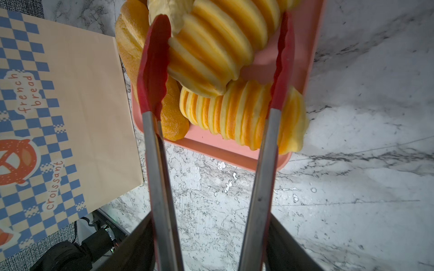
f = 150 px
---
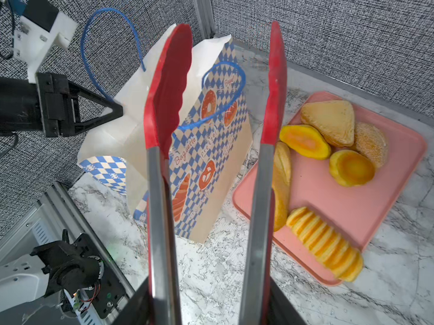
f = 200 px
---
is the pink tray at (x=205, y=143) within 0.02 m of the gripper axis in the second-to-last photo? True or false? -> false
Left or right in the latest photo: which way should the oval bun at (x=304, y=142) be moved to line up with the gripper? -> left
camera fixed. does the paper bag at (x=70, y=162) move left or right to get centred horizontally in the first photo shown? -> right
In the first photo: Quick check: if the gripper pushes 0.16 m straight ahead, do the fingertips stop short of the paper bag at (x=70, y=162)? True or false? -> false
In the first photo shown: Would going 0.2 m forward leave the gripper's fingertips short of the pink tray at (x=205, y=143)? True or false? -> false
